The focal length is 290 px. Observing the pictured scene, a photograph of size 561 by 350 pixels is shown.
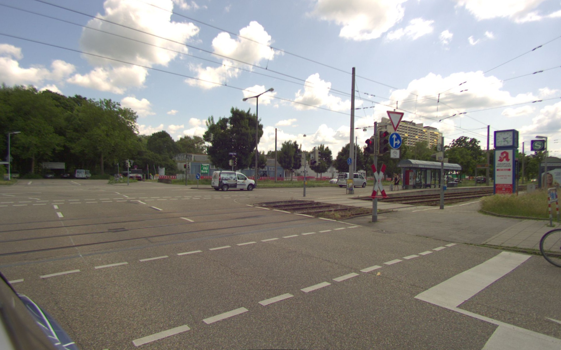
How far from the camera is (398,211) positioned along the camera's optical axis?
40.7 feet

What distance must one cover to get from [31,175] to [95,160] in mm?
16234

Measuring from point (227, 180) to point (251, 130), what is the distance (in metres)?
20.9

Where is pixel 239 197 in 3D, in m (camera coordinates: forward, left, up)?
(19.09, 2.40, -1.51)

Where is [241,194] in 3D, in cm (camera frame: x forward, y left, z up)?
(2212, 264, -149)

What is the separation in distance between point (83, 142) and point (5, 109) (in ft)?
41.5

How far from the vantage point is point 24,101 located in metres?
55.5

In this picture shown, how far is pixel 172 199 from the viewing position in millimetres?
16430

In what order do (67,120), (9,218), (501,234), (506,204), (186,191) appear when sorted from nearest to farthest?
(501,234) < (9,218) < (506,204) < (186,191) < (67,120)

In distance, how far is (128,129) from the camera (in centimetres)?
6817

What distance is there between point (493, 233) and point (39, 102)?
76496 mm

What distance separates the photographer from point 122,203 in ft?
46.2

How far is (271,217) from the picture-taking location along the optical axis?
1073 cm

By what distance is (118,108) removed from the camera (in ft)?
208

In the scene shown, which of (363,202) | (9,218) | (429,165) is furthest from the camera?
(429,165)

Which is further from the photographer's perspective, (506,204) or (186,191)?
(186,191)

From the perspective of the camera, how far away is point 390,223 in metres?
9.76

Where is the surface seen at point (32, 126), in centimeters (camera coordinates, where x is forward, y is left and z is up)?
(5472, 4565, 872)

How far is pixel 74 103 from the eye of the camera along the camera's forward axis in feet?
233

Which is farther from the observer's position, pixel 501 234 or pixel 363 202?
pixel 363 202

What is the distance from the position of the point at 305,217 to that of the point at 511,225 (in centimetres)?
634

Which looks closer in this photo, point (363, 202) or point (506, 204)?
point (506, 204)

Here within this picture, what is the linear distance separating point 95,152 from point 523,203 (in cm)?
7767
